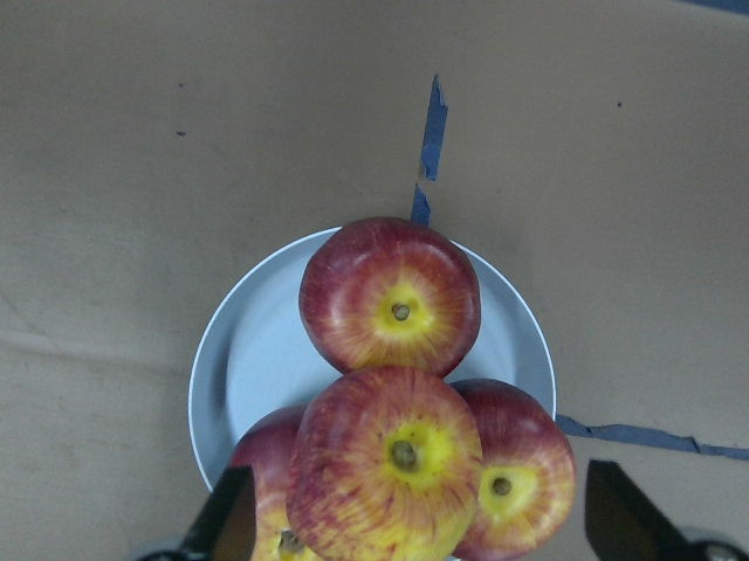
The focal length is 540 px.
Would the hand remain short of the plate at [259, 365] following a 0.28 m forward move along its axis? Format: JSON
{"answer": false}
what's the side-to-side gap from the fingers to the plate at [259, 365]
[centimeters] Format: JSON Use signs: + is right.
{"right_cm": -7.4}
